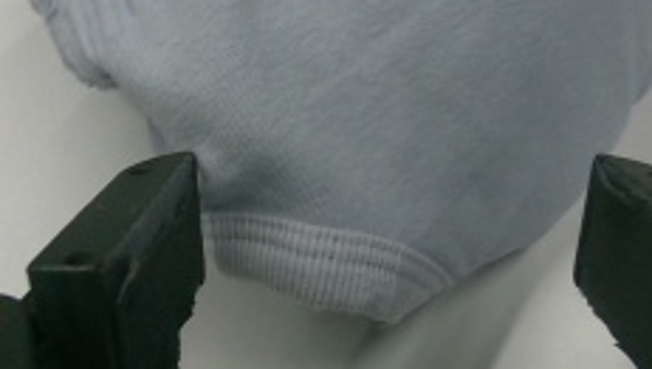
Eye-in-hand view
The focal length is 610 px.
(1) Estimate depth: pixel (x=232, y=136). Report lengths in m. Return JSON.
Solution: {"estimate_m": 0.095}
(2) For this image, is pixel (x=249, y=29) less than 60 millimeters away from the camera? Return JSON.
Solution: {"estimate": false}
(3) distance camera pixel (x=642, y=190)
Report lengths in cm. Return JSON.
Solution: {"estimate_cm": 8.2}
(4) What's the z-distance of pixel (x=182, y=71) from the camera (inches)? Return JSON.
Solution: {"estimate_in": 3.8}
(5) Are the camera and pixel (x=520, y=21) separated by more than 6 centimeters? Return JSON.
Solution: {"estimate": true}
